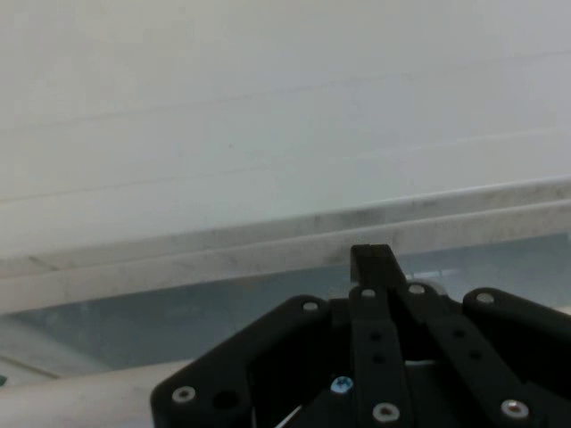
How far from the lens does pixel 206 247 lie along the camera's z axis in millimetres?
183

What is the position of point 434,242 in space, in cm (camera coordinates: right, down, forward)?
(5.5, 1.1, 20.1)

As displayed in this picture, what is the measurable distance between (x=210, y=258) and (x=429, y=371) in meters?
0.09

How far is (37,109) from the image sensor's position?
0.20 metres

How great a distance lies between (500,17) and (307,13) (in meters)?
0.07

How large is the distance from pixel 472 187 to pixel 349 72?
0.202ft

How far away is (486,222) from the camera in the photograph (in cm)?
19.3

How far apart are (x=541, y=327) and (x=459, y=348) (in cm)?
3.1

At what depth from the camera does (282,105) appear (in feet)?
0.64

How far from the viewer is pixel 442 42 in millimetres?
201

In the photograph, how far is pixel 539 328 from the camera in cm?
13.0

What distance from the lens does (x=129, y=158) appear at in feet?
0.62

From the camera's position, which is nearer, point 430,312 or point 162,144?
point 430,312

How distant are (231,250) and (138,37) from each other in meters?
0.10

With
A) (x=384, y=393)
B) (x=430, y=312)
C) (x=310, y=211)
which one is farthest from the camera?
(x=310, y=211)

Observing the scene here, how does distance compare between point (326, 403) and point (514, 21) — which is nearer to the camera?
point (326, 403)

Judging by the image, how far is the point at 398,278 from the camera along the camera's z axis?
0.16m

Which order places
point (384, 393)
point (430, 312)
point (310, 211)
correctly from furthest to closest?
point (310, 211), point (430, 312), point (384, 393)

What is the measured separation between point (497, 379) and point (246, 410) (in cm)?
4.7

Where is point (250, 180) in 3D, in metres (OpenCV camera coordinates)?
(-0.012, -0.011, 0.181)

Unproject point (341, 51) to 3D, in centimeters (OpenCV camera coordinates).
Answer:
(2.1, -6.1, 20.3)

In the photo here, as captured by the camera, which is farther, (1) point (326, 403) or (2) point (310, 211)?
(2) point (310, 211)

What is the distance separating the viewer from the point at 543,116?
7.23 inches
